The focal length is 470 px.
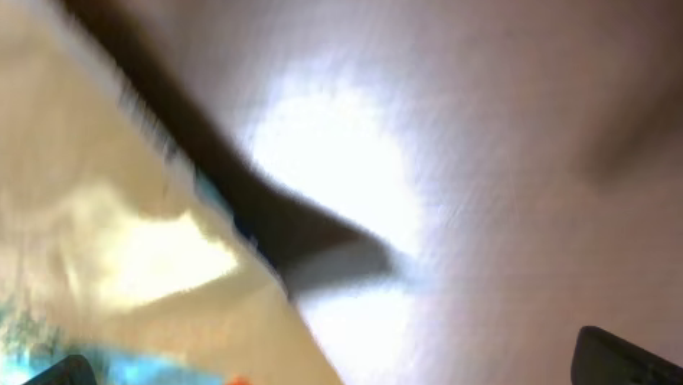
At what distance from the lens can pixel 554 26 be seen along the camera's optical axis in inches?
3.58

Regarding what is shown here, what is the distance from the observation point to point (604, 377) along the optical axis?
8.1 cm

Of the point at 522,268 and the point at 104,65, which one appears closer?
the point at 104,65

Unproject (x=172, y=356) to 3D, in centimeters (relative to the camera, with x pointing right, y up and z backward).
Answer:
(-4.6, -4.5, -12.4)

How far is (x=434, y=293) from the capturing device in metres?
0.140

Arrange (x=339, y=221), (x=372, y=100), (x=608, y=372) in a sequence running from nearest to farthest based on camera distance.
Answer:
1. (x=608, y=372)
2. (x=372, y=100)
3. (x=339, y=221)

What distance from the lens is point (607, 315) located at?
0.142 m

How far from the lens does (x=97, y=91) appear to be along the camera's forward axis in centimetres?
9.4

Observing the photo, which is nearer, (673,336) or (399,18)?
(399,18)

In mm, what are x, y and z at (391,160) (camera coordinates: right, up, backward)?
(12, 7, -112)

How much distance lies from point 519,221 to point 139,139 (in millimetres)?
93

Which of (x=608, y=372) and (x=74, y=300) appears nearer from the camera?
(x=608, y=372)

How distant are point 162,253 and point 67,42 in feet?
0.166

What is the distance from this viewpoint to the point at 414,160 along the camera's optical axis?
112 mm

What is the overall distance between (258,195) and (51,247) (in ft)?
0.171

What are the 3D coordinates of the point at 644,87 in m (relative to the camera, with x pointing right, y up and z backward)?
(0.061, 0.021, -0.097)

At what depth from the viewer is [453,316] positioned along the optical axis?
14.7 centimetres

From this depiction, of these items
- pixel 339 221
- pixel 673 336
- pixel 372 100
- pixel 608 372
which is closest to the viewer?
pixel 608 372

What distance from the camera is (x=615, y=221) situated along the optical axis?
119 mm

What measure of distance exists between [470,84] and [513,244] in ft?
0.161

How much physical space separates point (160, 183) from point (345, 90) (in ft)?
0.152

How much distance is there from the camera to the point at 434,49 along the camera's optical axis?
0.095m

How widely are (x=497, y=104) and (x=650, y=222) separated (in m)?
0.054
